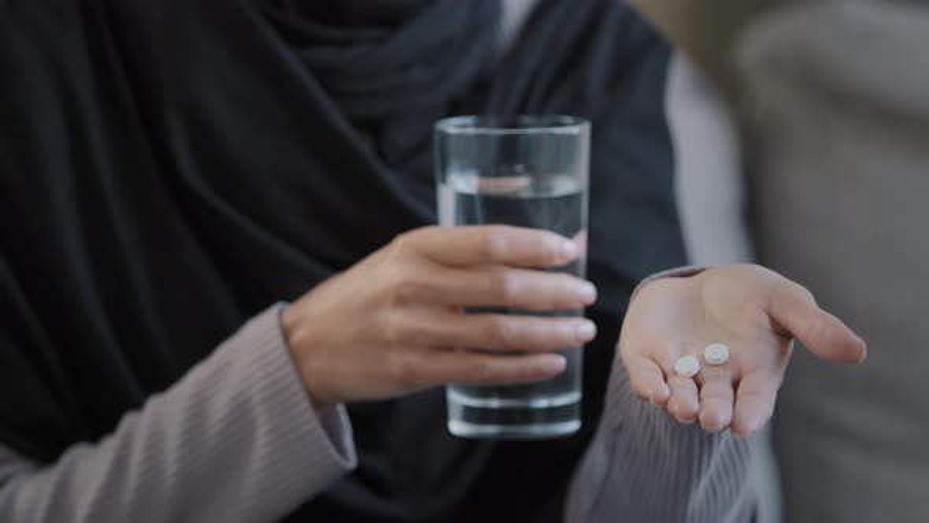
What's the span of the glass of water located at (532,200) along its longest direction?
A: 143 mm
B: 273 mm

A: 143 mm

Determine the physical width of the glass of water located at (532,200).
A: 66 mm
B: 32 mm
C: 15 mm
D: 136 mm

A: 66 mm

